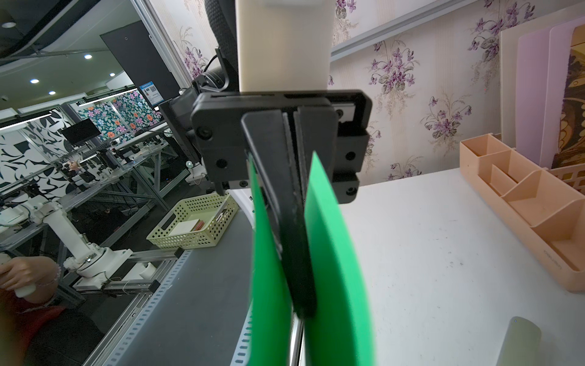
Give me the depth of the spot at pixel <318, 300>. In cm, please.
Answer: 6.1
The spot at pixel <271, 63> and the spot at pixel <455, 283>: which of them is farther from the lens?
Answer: spot at pixel <455, 283>
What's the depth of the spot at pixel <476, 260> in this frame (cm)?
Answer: 38.9
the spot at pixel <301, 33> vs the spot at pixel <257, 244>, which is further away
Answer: spot at pixel <301, 33>
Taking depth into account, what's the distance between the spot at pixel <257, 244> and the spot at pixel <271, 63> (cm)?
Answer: 8.7
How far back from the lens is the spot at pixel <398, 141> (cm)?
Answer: 64.1
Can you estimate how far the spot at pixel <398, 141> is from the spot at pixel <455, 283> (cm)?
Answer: 39.7
